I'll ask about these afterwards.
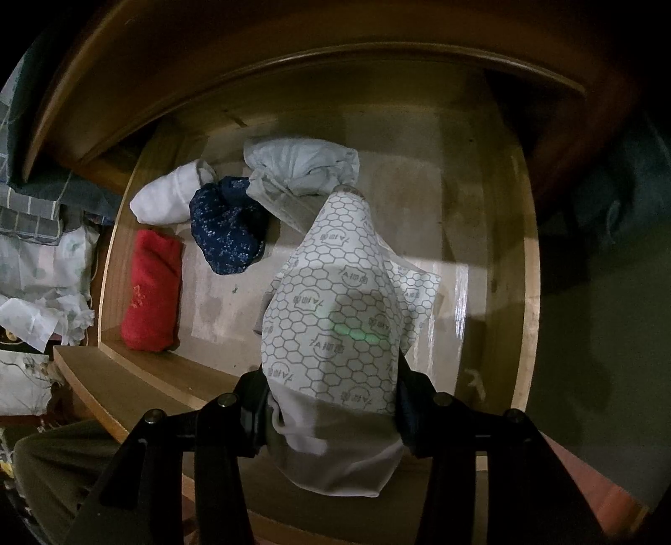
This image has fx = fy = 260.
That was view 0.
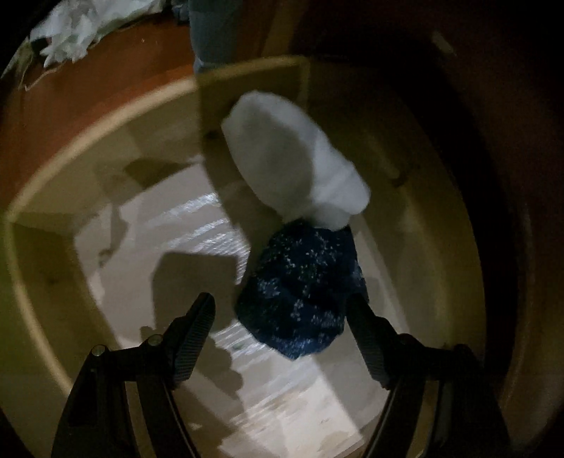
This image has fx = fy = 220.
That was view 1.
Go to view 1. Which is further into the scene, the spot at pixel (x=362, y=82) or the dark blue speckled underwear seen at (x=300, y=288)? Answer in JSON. {"answer": "spot at pixel (x=362, y=82)"}
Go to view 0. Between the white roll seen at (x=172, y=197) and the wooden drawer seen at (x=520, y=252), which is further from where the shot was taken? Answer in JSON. {"answer": "white roll"}
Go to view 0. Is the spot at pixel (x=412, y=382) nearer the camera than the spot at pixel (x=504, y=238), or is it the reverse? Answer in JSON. {"answer": "spot at pixel (x=412, y=382)"}
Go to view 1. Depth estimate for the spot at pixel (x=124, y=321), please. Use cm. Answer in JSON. {"answer_cm": 11.7}
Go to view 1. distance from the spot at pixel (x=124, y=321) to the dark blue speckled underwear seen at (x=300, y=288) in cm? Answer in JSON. {"answer_cm": 12.4}
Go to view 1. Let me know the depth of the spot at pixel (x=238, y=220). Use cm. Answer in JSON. {"answer_cm": 14.7}
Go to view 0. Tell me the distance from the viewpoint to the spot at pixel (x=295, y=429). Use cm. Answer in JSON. {"answer_cm": 8.4}
